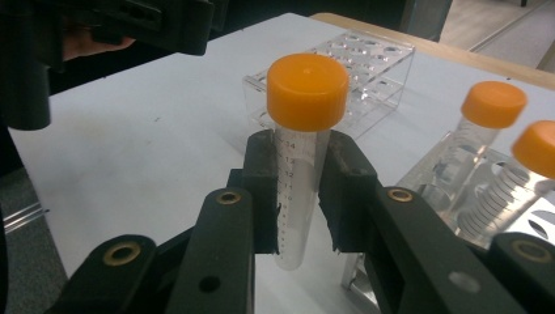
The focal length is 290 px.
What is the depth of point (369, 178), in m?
0.075
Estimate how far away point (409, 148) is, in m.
0.279
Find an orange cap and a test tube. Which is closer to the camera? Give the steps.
Orange cap: pixel (306, 75), depth ≈ 6.5 cm
Test tube: pixel (522, 182), depth ≈ 10.5 cm
Comparison: 6.5 < 10.5
Closer: orange cap
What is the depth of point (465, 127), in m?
0.128
